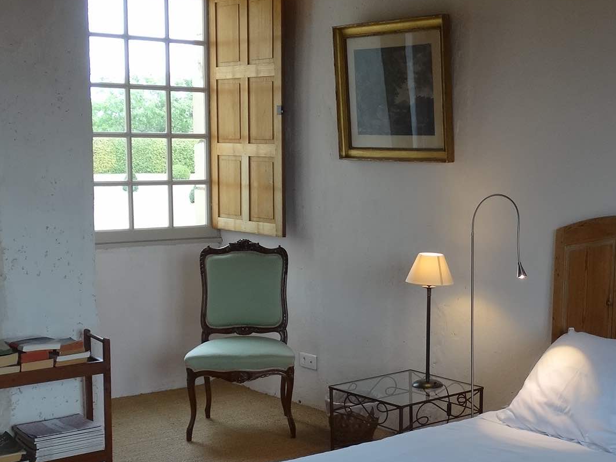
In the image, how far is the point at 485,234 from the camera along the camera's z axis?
4940 mm

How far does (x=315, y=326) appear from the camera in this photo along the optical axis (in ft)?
20.1

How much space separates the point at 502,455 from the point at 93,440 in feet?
6.70

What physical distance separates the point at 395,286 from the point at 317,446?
0.93 meters

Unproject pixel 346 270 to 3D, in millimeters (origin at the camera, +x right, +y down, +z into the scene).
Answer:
(223, 221, 5851)

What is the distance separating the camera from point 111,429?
5011mm

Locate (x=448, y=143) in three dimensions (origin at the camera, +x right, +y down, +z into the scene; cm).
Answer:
(69, -43, 508)

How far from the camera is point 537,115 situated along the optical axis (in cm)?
463

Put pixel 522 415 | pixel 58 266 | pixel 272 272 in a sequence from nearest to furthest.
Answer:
pixel 522 415, pixel 58 266, pixel 272 272

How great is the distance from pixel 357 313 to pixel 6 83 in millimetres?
2146

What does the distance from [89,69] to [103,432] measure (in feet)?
5.68

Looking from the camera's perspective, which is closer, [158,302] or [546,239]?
[546,239]

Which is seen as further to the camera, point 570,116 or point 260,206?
point 260,206

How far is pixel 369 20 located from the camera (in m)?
5.54

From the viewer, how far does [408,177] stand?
213 inches

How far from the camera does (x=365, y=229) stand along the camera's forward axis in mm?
5720

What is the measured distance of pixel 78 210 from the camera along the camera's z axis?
5037 mm

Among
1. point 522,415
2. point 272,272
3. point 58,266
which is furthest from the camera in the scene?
point 272,272

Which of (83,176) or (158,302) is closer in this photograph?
(83,176)

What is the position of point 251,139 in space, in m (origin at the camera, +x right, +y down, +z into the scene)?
(-0.32, -0.54, 6.31)

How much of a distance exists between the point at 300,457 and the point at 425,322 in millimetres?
1333

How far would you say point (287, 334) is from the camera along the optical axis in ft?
20.1

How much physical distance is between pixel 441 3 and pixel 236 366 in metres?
2.11
